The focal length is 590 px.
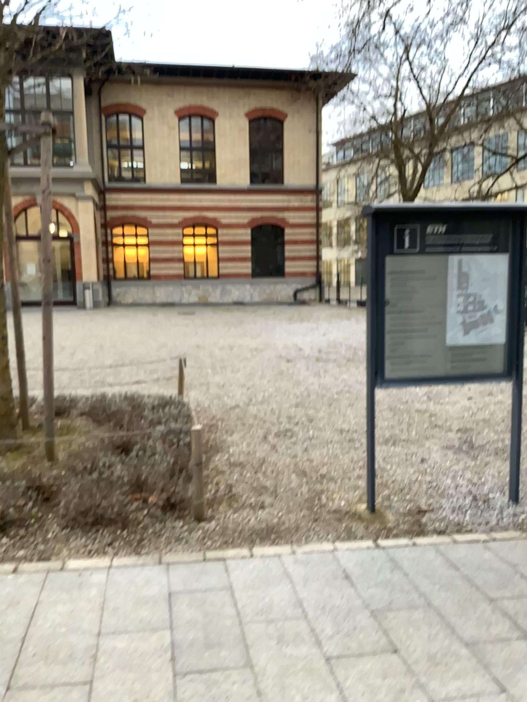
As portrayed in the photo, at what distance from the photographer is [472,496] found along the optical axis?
13.3 feet

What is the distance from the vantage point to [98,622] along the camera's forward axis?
8.30 ft

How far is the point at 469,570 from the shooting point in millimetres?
3088

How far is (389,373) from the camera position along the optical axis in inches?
149

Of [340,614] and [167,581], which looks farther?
[167,581]

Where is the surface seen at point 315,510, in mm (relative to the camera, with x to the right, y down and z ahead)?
(346, 1085, 3820)

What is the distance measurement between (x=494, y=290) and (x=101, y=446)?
308 cm

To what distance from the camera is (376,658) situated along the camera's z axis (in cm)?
233

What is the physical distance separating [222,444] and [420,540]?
6.48 ft

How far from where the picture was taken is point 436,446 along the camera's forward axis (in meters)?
4.88

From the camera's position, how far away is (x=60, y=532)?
3.43 m

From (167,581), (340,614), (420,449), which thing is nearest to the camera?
(340,614)

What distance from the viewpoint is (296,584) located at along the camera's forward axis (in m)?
2.90

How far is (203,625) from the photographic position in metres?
2.54

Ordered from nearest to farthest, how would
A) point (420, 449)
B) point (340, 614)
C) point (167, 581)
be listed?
1. point (340, 614)
2. point (167, 581)
3. point (420, 449)

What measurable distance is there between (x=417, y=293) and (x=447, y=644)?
2093mm

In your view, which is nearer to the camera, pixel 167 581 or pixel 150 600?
pixel 150 600

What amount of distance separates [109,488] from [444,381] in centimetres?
232

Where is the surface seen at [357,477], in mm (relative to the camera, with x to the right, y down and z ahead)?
(707, 1003, 4398)

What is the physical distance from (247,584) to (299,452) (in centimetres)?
198

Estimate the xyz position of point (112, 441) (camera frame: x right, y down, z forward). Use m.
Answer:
(-1.19, 0.78, 4.66)

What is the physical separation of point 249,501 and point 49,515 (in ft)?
4.14
